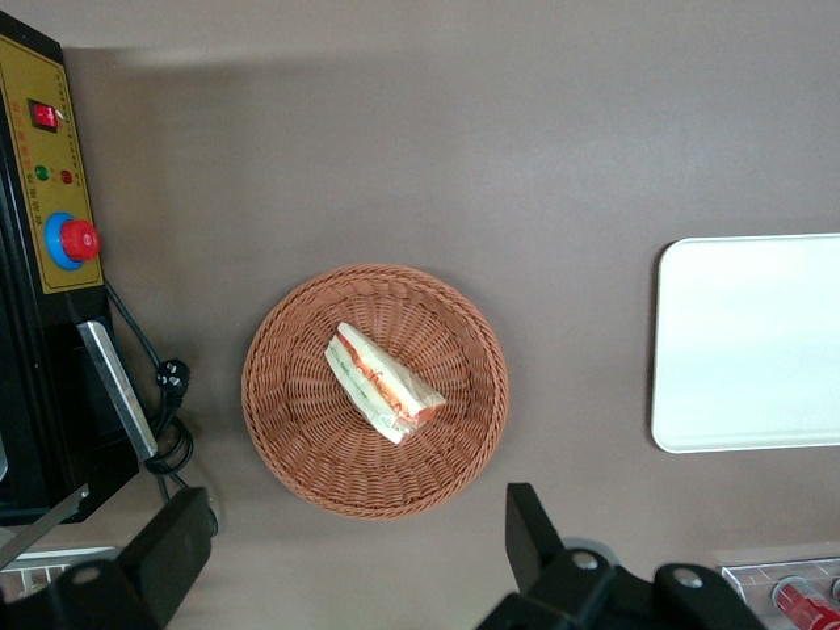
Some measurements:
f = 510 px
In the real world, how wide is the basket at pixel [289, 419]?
292 millimetres wide.
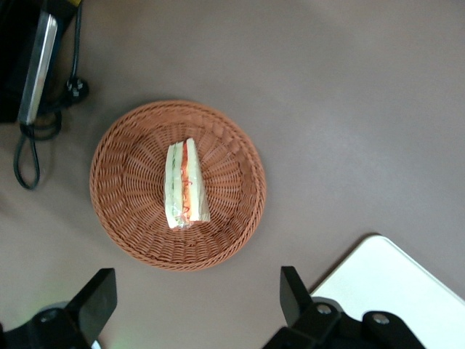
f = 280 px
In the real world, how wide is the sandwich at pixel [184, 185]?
61 millimetres wide.
